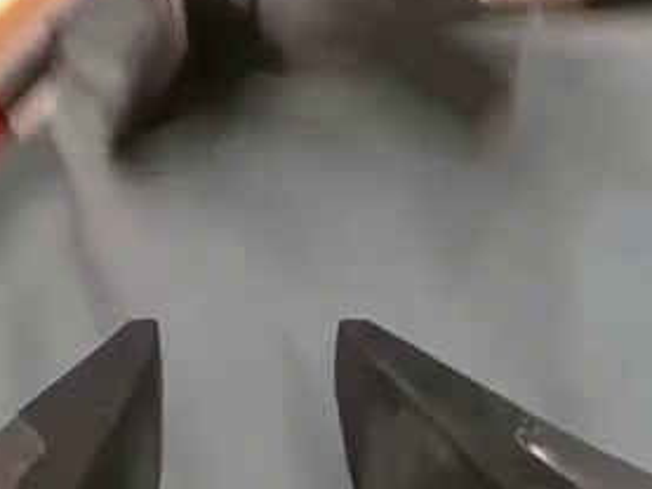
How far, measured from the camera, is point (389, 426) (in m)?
0.087

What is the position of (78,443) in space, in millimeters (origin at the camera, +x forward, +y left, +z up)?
(66, 22, -18)

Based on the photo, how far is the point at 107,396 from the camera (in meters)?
0.077

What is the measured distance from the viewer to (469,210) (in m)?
0.274

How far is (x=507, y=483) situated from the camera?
0.218ft

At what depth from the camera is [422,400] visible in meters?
0.081

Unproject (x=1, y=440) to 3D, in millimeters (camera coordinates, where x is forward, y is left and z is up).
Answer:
(66, 30, -18)

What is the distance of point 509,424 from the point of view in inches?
3.07

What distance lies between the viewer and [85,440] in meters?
0.067

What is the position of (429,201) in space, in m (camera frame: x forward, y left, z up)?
(0.279, -0.034, 0.015)

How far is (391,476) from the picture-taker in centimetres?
8.7

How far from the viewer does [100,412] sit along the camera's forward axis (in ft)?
0.239
